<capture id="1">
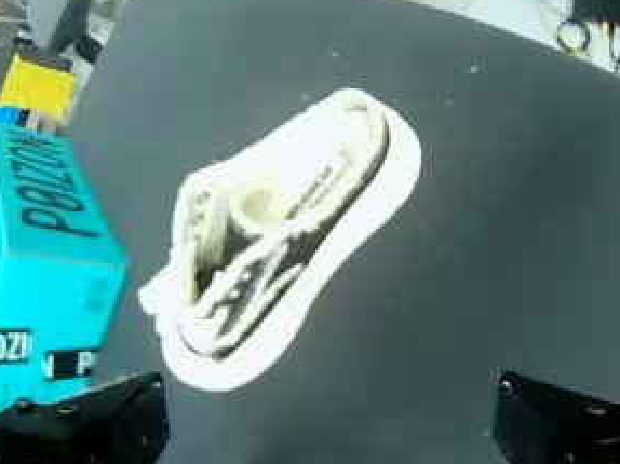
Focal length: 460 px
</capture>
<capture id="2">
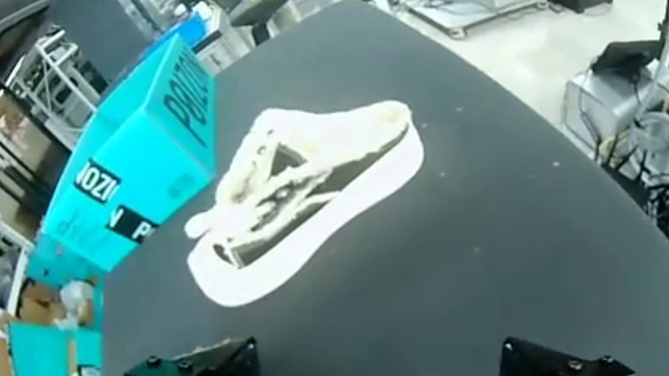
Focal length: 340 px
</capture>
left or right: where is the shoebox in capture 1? left
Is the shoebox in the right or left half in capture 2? left
